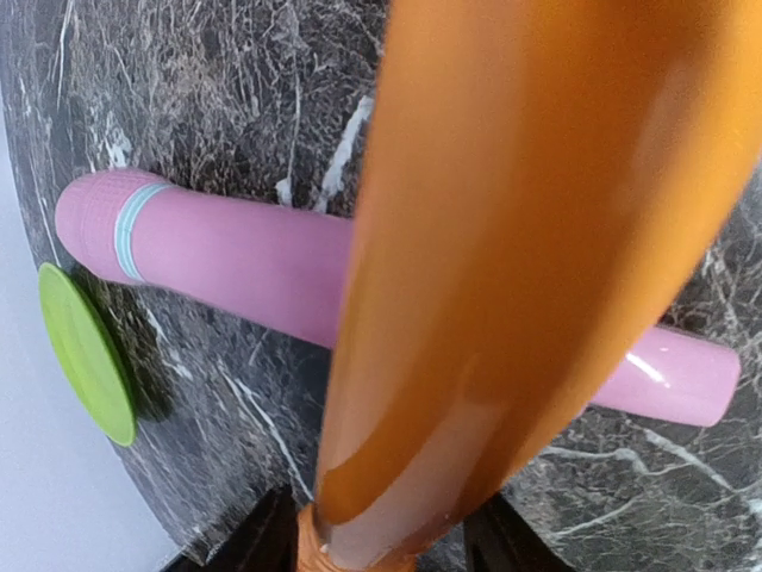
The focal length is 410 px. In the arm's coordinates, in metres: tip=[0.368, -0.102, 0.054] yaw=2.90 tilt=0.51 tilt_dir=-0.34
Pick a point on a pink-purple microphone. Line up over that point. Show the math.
Pink-purple microphone: at (263, 262)
Where the gripper would land: (442, 413)
Error right in the picture ≈ -0.035 m
Error up in the picture ≈ 0.056 m
Picture right, in the arm's axes = (cos(yaw), sin(yaw)) = (cos(2.90), sin(2.90)) = (-0.971, 0.239)
Picture up, in the arm's axes = (-sin(yaw), cos(yaw)) = (-0.239, -0.971)
Move = error right × picture right + error up × picture up = -0.035 × (-0.971, 0.239) + 0.056 × (-0.239, -0.971) = (0.021, -0.063) m
Target = tip + move = (0.368, -0.102) + (0.021, -0.063) = (0.389, -0.165) m
Length of the move = √(0.021² + (-0.063)²) = 0.066 m
Already lined up (within 0.02 m)? 0.066 ≥ 0.02, so no
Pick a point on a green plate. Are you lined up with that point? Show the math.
Green plate: at (83, 344)
Where the gripper would land: (442, 413)
Error right in the picture ≈ -0.274 m
Error up in the picture ≈ -0.046 m, ignoring height (the point only appears above the landing spot because of the viewpoint)
Picture right, in the arm's axes = (cos(yaw), sin(yaw)) = (cos(2.90), sin(2.90)) = (-0.971, 0.239)
Picture up, in the arm's axes = (-sin(yaw), cos(yaw)) = (-0.239, -0.971)
Move = error right × picture right + error up × picture up = -0.274 × (-0.971, 0.239) + (-0.046) × (-0.239, -0.971) = (0.277, -0.021) m
Target = tip + move = (0.368, -0.102) + (0.277, -0.021) = (0.645, -0.123) m
Length of the move = √(0.277² + (-0.021)²) = 0.278 m
Lined up (within 0.02 m)? 0.278 ≥ 0.02, so no
